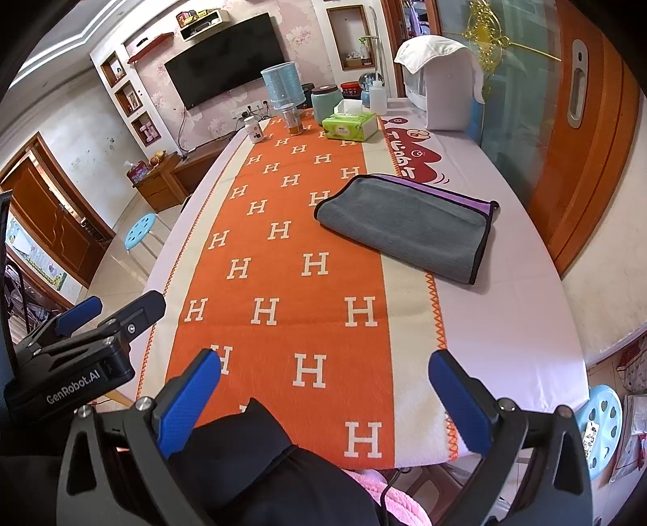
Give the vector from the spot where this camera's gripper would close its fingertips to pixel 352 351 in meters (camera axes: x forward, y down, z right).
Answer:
(0.184, 0.059, 0.035)

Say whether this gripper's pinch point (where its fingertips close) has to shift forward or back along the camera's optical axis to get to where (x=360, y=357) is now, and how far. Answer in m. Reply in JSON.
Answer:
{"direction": "forward", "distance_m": 0.177}

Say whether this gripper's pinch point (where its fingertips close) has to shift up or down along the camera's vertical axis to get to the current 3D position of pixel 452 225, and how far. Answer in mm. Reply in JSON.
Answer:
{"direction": "up", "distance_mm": 125}

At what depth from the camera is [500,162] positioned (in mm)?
518

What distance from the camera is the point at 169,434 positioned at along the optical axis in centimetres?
6.5

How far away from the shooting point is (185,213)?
0.626 meters

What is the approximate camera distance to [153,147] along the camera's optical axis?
2.016 m

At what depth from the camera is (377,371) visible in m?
0.291

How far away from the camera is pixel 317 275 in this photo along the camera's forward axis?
0.393 meters

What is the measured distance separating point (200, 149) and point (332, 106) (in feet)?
6.898

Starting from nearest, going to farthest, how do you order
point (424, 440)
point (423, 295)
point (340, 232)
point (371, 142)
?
point (424, 440), point (423, 295), point (340, 232), point (371, 142)

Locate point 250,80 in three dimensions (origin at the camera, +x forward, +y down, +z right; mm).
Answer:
(1610, -1762, -656)

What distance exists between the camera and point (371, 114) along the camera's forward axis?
584 mm

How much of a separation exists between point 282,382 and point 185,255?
0.386 meters

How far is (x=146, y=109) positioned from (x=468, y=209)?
2.967 m

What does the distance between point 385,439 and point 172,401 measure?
254 millimetres

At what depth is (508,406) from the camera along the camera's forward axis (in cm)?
6.3

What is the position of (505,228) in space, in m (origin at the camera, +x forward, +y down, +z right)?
(0.361, -0.092, 0.334)

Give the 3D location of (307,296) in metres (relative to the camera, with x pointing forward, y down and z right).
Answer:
(0.375, 0.028, -0.025)

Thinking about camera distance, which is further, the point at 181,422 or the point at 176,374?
the point at 176,374

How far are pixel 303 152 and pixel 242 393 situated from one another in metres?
0.627

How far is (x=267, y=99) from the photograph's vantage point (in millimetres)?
1827

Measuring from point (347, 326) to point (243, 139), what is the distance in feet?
2.925

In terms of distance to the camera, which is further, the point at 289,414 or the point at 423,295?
the point at 423,295

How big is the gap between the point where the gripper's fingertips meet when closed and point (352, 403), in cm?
19.0

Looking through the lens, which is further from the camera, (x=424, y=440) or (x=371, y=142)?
(x=371, y=142)

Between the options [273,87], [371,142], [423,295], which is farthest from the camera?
[273,87]
